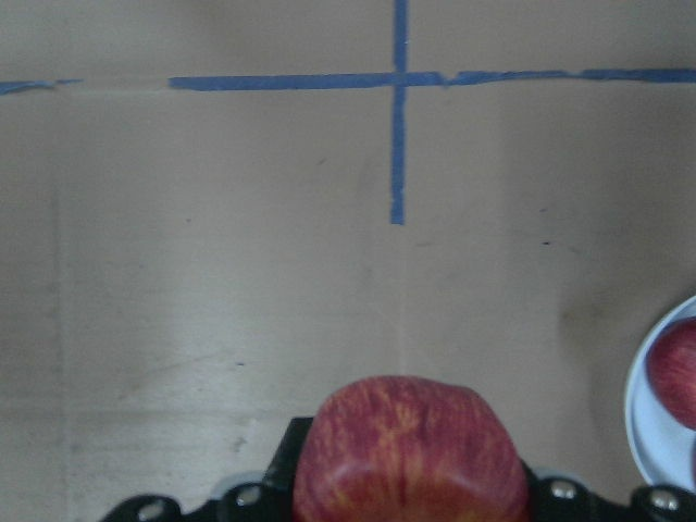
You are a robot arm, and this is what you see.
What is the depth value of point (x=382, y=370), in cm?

It's 37.3 cm away.

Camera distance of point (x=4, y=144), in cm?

Depth: 36.5 cm.

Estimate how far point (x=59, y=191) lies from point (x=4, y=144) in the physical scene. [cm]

Looks like 5.3 cm.

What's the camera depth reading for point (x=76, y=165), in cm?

That's 36.6 cm.

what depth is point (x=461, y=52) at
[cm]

35.8 cm from the camera.

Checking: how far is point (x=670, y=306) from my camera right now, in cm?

Roughly 36.7 cm.

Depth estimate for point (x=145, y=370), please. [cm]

Roughly 37.5 cm from the viewpoint.

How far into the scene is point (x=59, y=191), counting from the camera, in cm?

36.7 cm, roughly.

